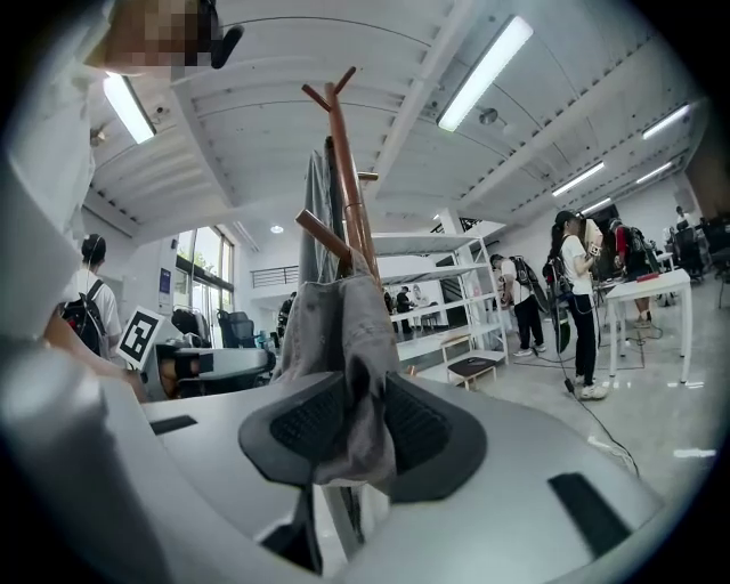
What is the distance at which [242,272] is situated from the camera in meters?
6.319

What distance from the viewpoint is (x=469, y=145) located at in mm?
1707

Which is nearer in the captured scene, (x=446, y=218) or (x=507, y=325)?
(x=507, y=325)

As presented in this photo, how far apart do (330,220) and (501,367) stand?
262.1 cm

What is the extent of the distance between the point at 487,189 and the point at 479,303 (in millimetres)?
1993

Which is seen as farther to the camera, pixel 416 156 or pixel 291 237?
pixel 291 237

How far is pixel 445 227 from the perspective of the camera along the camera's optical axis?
2.909m

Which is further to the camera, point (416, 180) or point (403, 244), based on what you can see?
point (416, 180)

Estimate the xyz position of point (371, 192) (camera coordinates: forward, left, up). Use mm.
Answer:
(2313, -87, 1417)

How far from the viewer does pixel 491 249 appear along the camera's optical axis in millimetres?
4871

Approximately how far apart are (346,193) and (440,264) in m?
5.550

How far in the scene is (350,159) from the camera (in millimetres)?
256

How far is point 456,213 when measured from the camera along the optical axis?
2.831m

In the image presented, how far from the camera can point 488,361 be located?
1400mm

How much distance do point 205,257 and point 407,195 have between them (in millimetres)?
5757

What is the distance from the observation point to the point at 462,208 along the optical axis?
2953 mm

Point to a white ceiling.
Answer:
[341,40]

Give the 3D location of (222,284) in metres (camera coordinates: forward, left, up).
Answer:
(4.964, 4.904, 0.173)
